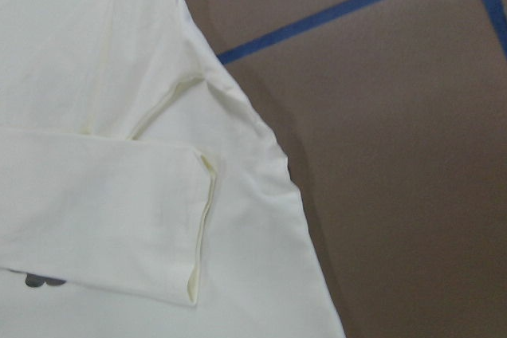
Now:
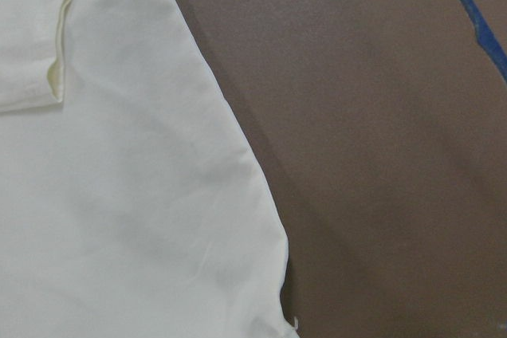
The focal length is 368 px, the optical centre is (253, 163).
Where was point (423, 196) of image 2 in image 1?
out of view
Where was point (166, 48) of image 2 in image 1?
[296, 282]
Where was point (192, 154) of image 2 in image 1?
out of view
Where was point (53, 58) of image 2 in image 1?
[192, 265]
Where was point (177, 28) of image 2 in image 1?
[308, 263]
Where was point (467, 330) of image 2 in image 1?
out of view
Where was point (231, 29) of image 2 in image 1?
[361, 279]
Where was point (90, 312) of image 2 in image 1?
out of view
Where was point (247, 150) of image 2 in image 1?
out of view
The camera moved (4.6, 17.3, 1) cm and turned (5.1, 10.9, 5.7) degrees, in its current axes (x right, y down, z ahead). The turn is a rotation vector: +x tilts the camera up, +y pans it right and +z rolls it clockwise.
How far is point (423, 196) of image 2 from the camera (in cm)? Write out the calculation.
Same point in image 1: out of view, so can't triangulate
Depth by eye ~ 19.3 cm
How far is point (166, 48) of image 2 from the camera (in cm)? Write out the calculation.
Same point in image 1: (296, 282)
Lens distortion: small
Without the rotation = (296, 282) rotated by (-5.1, -10.9, -5.7) degrees = (240, 317)
Shift in y = 317 - 48 = 269 px
Pixels from centre = 317 - 163 = 154 px
Depth = (focal length * move down - pixels from centre * move ahead) / shift = (368 * 17.3 - 154 * 1) / 269 = (6366.4 - 154) / 269 = 6212.4 / 269 = 23.1 cm
